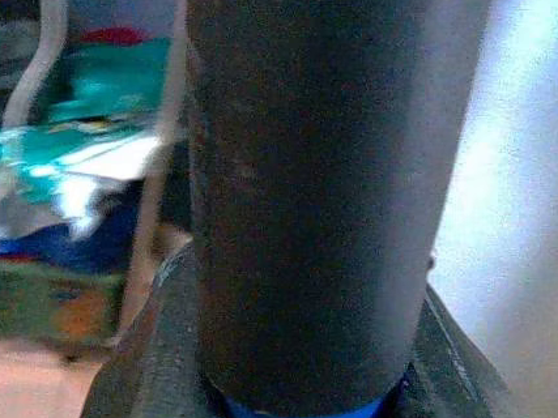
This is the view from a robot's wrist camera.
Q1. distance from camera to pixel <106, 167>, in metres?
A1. It's roughly 0.716 m from the lens.

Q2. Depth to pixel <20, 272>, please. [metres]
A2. 0.841 m from the camera.

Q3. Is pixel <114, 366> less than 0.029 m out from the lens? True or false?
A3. False

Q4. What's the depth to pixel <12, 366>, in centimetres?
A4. Roughly 94.1 cm from the viewpoint.

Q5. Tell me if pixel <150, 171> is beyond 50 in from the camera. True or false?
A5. False

